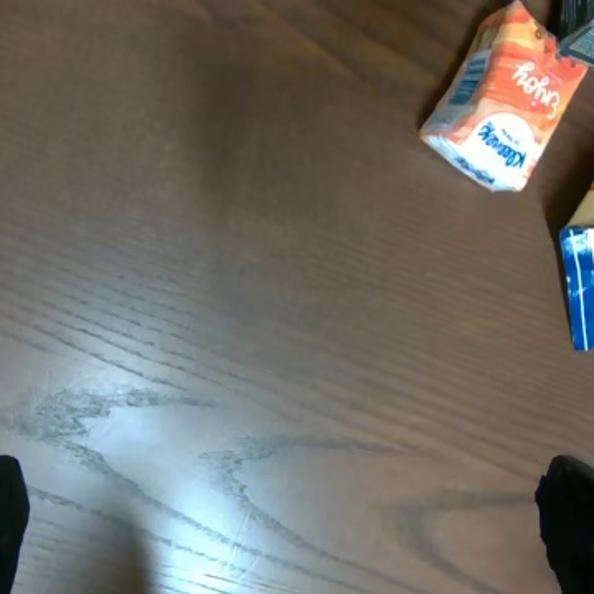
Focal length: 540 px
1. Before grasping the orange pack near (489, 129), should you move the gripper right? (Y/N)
Y
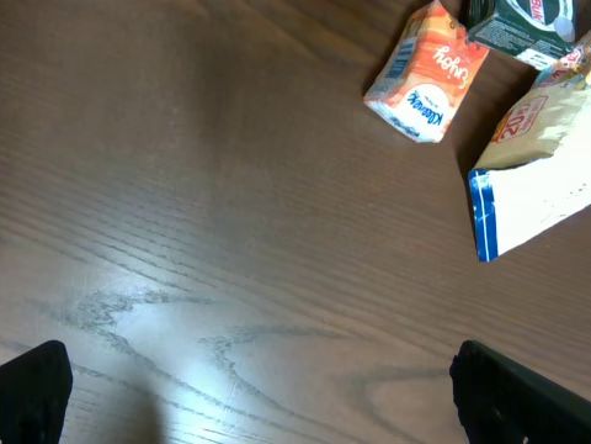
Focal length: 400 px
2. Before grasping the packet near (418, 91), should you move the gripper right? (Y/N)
Y
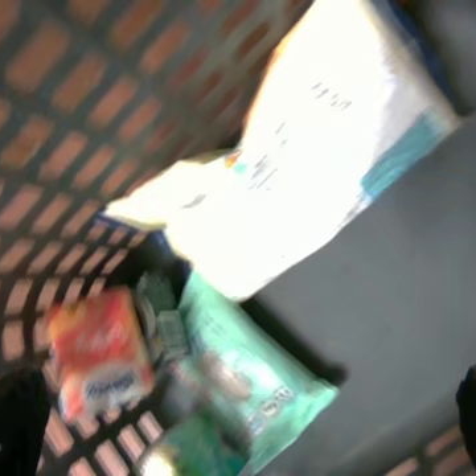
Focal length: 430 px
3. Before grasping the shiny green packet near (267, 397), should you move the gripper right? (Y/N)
Y
